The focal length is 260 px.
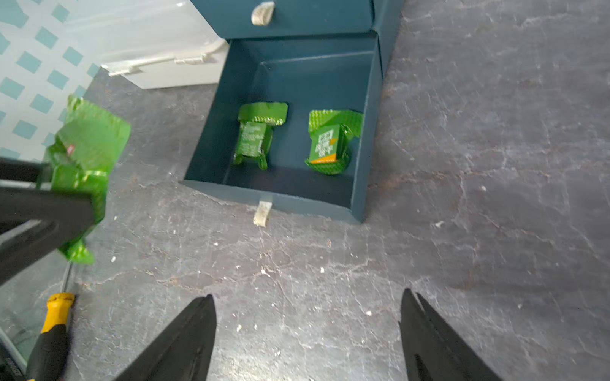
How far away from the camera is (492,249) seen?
0.210 metres

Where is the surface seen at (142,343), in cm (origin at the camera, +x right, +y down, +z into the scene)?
(-18.6, 16.2, 30.2)

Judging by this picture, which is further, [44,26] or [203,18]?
[44,26]

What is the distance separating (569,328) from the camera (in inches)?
7.18

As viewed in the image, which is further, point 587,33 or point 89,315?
point 89,315

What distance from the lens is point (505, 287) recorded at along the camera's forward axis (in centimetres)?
20.1

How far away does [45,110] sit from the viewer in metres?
0.547

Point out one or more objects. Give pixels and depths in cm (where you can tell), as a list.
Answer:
- orange-striped green cookie (327, 144): 26.5 cm
- yellow-handled screwdriver (48, 346): 32.3 cm
- open bottom drawer (300, 207)
- plain green cookie (256, 137): 31.0 cm

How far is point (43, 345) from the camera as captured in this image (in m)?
0.322

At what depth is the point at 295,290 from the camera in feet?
0.846

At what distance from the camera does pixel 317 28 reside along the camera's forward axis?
0.242 m

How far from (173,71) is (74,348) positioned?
374mm

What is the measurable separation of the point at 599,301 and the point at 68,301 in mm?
553

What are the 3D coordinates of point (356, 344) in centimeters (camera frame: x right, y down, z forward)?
(4.3, 12.1, 22.5)

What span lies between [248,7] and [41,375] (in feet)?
1.481

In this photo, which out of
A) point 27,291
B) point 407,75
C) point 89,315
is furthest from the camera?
point 27,291

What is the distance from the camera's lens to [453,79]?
0.263 meters

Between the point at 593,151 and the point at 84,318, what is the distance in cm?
57.3
